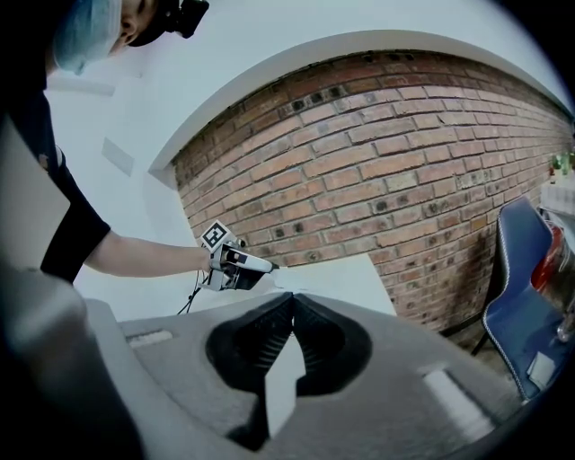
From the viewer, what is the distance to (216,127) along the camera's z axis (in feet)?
1.57

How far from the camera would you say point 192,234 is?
67.8cm

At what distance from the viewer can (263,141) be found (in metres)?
0.45

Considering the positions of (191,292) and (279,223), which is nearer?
(279,223)

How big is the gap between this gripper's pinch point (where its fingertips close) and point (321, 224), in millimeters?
383

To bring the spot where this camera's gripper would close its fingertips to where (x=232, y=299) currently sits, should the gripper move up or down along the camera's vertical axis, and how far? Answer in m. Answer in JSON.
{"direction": "down", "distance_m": 0.203}

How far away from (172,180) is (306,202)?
764 millimetres

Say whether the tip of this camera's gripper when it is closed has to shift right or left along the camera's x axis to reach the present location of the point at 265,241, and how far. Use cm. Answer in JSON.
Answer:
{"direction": "left", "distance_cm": 9.0}

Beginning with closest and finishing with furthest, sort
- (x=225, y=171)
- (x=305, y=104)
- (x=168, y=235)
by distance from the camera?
(x=305, y=104), (x=225, y=171), (x=168, y=235)

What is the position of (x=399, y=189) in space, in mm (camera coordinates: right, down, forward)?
(357, -125, 362)

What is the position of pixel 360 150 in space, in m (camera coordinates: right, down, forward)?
(0.227, -0.245, 0.369)

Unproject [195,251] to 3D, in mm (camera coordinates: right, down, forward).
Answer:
(-231, 58, 294)

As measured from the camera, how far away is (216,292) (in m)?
0.51

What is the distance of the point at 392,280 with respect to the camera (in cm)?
44.0

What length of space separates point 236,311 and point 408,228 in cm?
54.2

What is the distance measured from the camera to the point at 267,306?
7.9 centimetres

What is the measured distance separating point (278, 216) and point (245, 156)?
26.9 centimetres

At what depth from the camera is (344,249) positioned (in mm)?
464

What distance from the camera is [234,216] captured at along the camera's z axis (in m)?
0.56

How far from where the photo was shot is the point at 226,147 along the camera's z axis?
49.1cm

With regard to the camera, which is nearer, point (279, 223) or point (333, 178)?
point (333, 178)

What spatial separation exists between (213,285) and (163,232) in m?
0.54

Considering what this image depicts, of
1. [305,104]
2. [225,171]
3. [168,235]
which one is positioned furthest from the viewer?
[168,235]

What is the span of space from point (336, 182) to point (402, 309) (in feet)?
2.09

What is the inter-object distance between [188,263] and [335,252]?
1.505ft

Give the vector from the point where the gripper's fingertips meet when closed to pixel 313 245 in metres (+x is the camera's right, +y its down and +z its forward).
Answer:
(0.095, 0.015, 0.388)

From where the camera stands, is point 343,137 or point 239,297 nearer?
point 343,137
